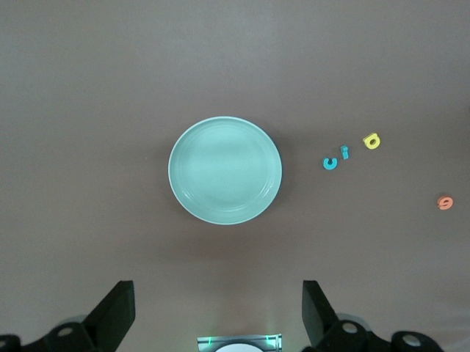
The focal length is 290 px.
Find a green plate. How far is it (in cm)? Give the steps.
Position in the image: (225, 168)
Endpoints: (168, 170), (281, 170)
Size in the image = 281 - 168 = 113 px
Physical size ≈ 19.7 cm
Distance from the camera = focal length × physical size / size in the image = 290 × 19.7 / 113 = 50.6 cm
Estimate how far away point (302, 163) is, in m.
0.519
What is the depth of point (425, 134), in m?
0.505
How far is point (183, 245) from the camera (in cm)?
57.1
